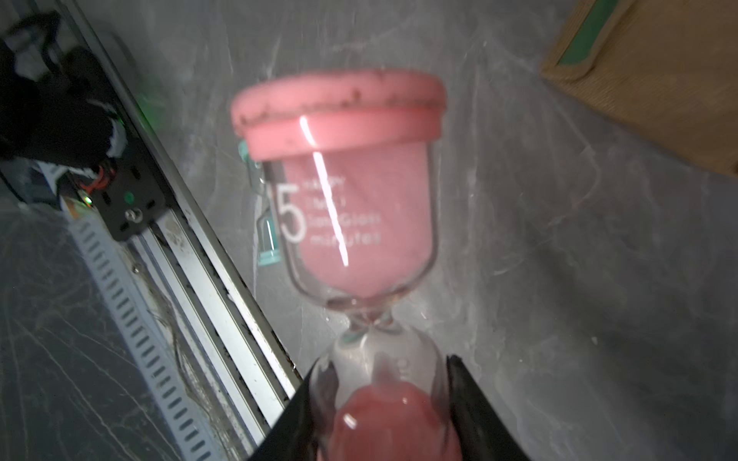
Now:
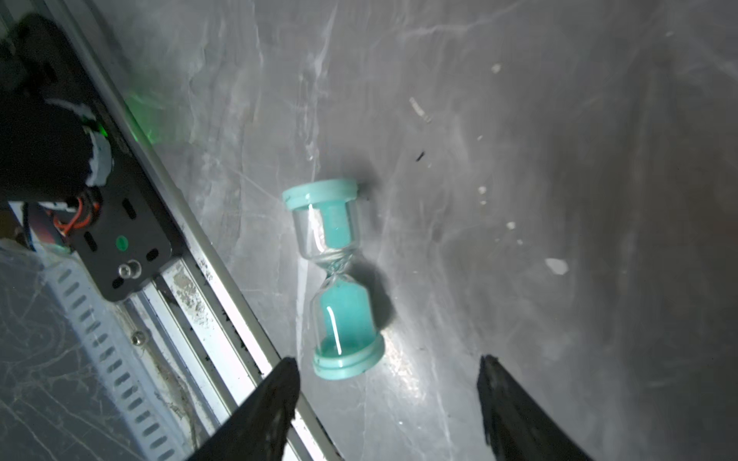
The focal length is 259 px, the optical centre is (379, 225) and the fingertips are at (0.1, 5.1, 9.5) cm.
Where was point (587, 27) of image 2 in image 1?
[436, 41]
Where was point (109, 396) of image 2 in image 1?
[111, 317]
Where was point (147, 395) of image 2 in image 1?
[141, 312]
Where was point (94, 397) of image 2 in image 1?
[100, 318]
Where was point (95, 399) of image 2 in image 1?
[100, 320]
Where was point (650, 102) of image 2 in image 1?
[477, 84]
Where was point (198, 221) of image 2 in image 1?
[184, 182]
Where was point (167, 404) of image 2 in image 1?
[155, 317]
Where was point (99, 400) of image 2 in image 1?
[103, 321]
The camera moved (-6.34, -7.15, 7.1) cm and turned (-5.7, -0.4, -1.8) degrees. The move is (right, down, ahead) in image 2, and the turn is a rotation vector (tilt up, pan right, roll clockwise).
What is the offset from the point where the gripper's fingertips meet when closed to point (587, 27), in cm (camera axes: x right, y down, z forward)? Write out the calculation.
Same point in image 1: (436, 41)
Lens distortion: small
With the camera's turn undone = (436, 41) rotated by (5.7, 0.4, 1.8) degrees = (449, 1)
Disparity in x = 449 − 587 = -138 px
Pixels from centre = 449 − 379 = 70 px
Depth = (focal length × move right − pixels from centre × move ahead) ÷ disparity = (259 × (-6.34) − 70 × 7.1) ÷ (-138) = (-1642.06 − 497) ÷ (-138) = -2139.06 ÷ (-138) = 15.5 cm
Right of the camera ≈ 12.5 cm
Down from the camera ≈ -11.1 cm
Offset = (right, down, depth) − fingertips = (12.5, -11.1, 15.5) − (0.1, 5.1, 9.5) = (12.4, -16.2, 6.0) cm
If I closed now, would that point be between the fingertips? no
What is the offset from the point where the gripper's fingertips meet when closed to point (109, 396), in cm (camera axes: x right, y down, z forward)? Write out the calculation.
Same point in image 1: (111, 317)
Lens distortion: small
With the camera's turn undone = (111, 317) rotated by (5.7, 0.4, 1.8) degrees = (120, 280)
Disparity in y = 280 − 396 = -116 px
Pixels from centre = 280 − 225 = 55 px
Depth = (focal length × move down − pixels from centre × move ahead) ÷ disparity = (259 × (-7.15) − 55 × 7.1) ÷ (-116) = (-1851.85 − 390.5) ÷ (-116) = -2242.35 ÷ (-116) = 19.3 cm
Right of the camera ≈ -20.3 cm
Down from the camera ≈ 12.0 cm
Offset = (right, down, depth) − fingertips = (-20.3, 12.0, 19.3) − (0.1, 5.1, 9.5) = (-20.4, 6.9, 9.8) cm
If I closed now, would that point be between the fingertips? no
